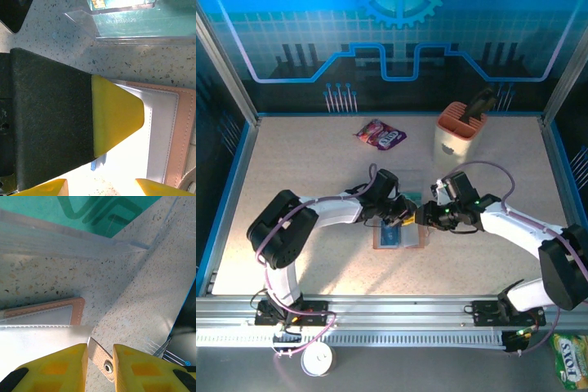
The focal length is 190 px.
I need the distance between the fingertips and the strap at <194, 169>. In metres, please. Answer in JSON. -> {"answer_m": 0.058}
